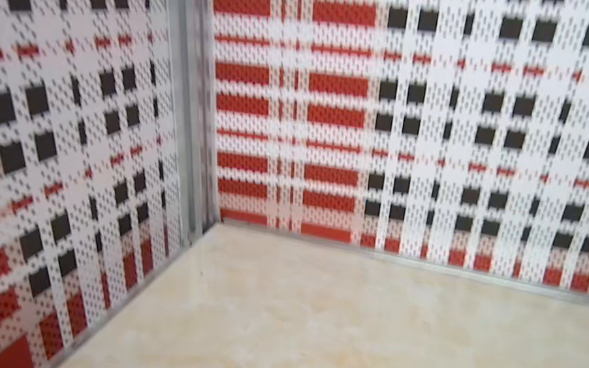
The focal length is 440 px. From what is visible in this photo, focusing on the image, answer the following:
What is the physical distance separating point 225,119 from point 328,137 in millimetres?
132

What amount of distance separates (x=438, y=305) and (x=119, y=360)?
0.297 meters

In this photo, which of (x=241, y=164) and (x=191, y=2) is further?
(x=241, y=164)

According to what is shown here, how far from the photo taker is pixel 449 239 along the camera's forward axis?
0.528 meters

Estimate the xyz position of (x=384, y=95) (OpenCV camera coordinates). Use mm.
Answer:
(102, -90, 498)

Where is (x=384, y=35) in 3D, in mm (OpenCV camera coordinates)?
(97, -145, 478)

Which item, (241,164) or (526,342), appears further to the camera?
(241,164)

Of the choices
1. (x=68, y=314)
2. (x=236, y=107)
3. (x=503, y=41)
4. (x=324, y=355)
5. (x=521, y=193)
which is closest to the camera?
(x=324, y=355)

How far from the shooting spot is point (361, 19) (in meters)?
0.479

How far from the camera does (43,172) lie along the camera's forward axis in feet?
1.195

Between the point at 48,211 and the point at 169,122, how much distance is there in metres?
0.182

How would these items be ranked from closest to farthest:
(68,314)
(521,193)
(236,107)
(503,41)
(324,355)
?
(324,355) < (68,314) < (503,41) < (521,193) < (236,107)

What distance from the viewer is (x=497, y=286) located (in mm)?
465

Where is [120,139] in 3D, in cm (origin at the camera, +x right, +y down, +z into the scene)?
(-17.2, -4.0, 44.6)

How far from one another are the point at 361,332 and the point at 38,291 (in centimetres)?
28.0

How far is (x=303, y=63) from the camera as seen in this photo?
0.512 metres

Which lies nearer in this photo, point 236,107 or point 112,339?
point 112,339

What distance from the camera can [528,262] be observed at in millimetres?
510

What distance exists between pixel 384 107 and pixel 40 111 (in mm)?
336

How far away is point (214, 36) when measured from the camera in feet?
1.734

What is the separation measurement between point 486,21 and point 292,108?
0.222m

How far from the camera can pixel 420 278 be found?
0.474m

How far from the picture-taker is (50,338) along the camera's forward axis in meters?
0.386
